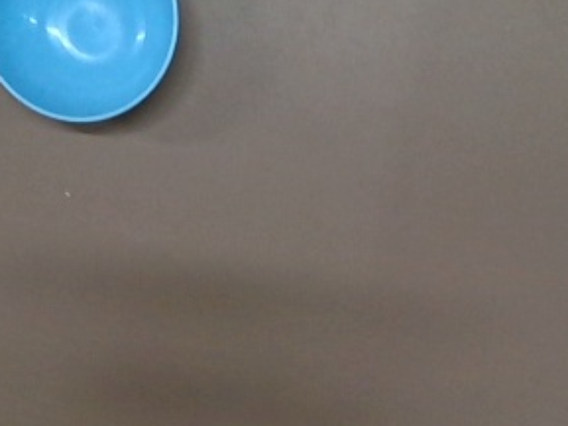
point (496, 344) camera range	23.4in
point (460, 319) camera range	23.3in
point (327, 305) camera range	23.2in
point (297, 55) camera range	22.2in
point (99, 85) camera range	21.6in
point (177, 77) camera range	22.2in
